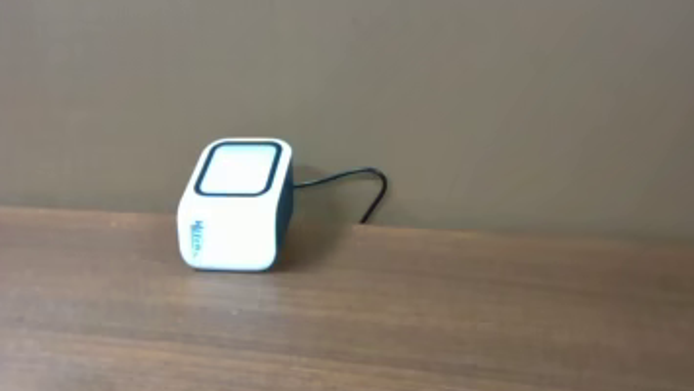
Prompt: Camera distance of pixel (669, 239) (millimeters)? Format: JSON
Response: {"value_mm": 601}

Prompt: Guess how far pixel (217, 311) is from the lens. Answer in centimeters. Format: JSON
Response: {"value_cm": 50.2}

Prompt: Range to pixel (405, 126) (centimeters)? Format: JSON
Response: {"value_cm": 63.2}

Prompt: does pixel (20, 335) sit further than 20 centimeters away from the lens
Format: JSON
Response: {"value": true}

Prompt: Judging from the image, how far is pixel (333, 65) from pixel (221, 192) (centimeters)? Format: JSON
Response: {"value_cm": 16.7}

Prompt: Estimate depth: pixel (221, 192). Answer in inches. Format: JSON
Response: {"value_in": 22.3}

